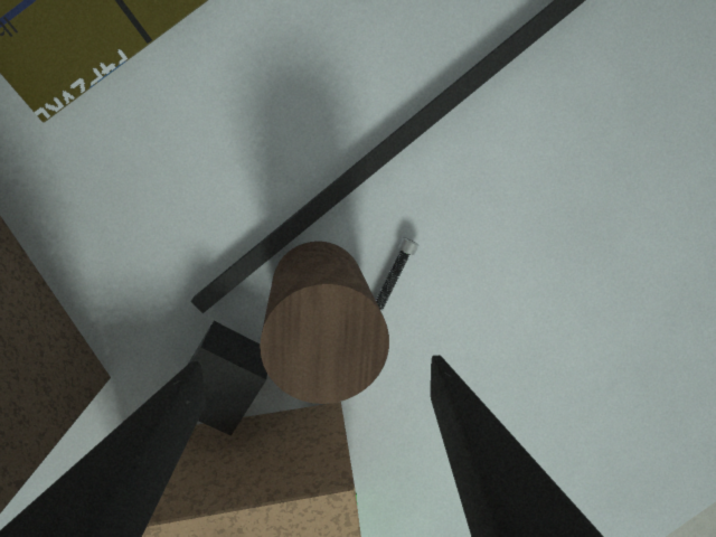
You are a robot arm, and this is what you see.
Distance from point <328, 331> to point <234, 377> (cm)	6.9
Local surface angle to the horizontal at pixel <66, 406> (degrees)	90
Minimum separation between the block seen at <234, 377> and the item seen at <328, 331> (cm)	1.9
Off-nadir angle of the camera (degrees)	16
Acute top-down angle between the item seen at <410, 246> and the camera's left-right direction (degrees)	65
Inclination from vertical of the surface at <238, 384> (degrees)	90
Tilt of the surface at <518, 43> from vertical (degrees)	89
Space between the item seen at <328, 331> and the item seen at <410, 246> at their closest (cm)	0.7
